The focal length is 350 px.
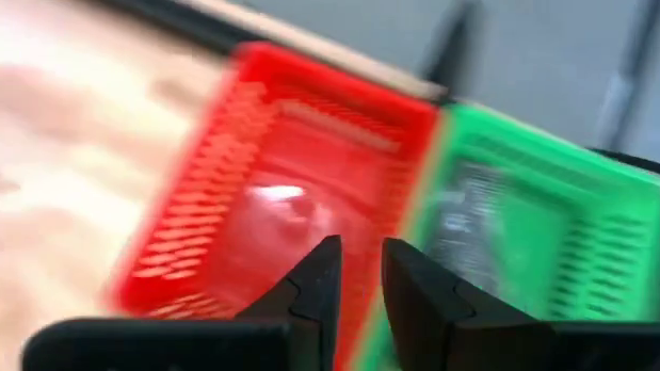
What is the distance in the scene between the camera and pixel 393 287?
0.09m

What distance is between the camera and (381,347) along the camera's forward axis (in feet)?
0.56

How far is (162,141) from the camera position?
0.23m

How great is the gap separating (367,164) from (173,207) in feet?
0.39

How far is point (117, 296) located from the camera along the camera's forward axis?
6.05 inches

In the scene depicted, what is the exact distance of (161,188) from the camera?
0.23 metres

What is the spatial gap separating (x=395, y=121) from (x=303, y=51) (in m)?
0.09

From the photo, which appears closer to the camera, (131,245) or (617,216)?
(617,216)

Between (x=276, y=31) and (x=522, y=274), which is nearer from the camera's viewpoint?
(x=522, y=274)

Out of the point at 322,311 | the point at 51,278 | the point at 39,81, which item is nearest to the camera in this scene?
the point at 322,311

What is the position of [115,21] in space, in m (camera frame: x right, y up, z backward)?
(-0.160, 0.122, -0.258)

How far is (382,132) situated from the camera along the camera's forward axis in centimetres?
21.2

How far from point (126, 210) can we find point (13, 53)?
0.15m

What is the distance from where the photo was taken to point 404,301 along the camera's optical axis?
8.2 centimetres

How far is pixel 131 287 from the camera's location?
6.22 inches

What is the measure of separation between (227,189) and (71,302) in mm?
118

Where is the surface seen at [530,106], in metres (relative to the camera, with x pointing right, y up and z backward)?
(0.142, 0.056, -0.247)

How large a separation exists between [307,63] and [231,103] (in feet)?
0.15

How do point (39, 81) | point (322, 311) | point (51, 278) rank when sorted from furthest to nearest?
1. point (39, 81)
2. point (51, 278)
3. point (322, 311)

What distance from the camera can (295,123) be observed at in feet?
0.77

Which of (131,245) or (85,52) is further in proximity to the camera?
(85,52)

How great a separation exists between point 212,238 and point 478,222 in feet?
0.52

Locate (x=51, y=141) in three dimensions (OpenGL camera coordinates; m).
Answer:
(-0.190, 0.030, -0.234)
